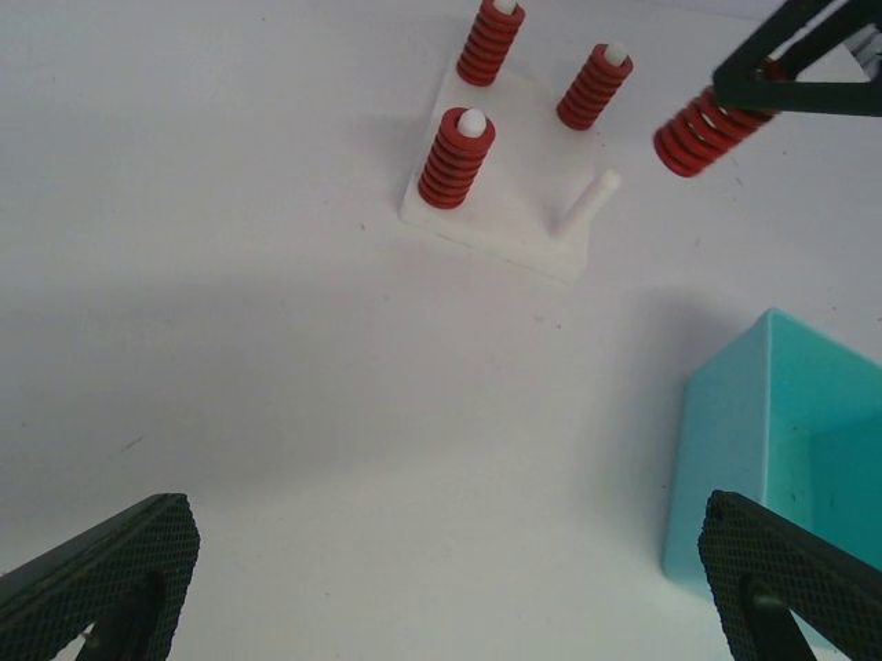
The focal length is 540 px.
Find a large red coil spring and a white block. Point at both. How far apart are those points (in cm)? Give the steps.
Large red coil spring: pixel (494, 28), depth: about 34.1 cm
White block: pixel (538, 171), depth: about 36.0 cm
Difference in the image plane: about 9.1 cm
Depth difference = 36.0 - 34.1 = 1.9 cm
Total distance = sqrt(difference in the image plane^2 + depth difference^2) = sqrt(9.1^2 + 1.9^2) = 9.3 cm
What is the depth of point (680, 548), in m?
0.268
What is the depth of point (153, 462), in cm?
22.9
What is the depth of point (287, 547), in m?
0.231
